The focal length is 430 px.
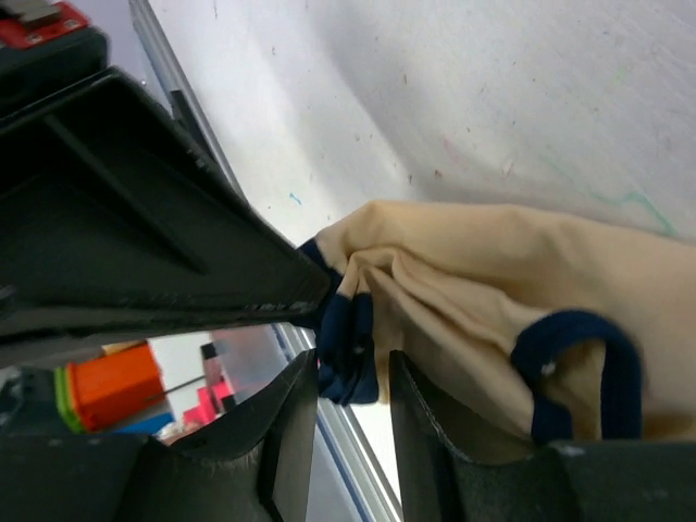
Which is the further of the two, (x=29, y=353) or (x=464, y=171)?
(x=464, y=171)

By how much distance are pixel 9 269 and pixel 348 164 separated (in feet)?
0.431

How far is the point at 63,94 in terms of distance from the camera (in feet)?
0.318

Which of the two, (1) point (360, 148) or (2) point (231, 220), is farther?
(1) point (360, 148)

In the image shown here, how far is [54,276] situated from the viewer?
3.49 inches

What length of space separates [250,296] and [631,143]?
0.308ft

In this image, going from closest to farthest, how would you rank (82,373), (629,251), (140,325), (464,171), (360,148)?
1. (629,251)
2. (140,325)
3. (464,171)
4. (360,148)
5. (82,373)

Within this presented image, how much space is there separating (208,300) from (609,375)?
9.3 centimetres

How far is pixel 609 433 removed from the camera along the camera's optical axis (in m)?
0.090

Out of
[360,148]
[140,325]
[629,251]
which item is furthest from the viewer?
[360,148]

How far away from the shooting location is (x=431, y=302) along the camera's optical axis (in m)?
0.119

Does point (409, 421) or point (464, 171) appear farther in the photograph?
point (464, 171)

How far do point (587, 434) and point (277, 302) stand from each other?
8.2 centimetres

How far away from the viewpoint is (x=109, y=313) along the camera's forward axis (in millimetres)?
96

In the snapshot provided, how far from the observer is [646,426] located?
0.294 ft

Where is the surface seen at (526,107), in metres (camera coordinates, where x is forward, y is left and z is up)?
(0.104, -0.041, 0.039)

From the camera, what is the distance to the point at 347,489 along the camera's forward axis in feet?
1.083

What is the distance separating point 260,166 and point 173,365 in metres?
2.173

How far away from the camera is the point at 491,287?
0.111 m

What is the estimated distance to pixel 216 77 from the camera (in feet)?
1.061

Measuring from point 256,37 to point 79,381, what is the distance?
2.313 m

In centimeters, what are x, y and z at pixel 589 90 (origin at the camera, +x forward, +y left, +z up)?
(8.9, -4.9, 3.7)

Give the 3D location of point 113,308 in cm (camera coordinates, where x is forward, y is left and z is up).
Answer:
(9.5, 5.4, -0.9)
